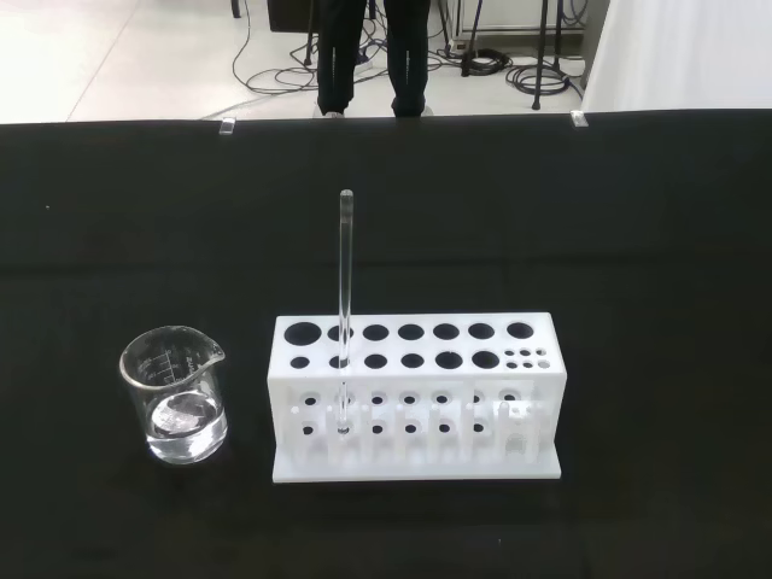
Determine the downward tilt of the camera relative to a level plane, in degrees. 40
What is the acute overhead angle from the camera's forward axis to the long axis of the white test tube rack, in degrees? 90
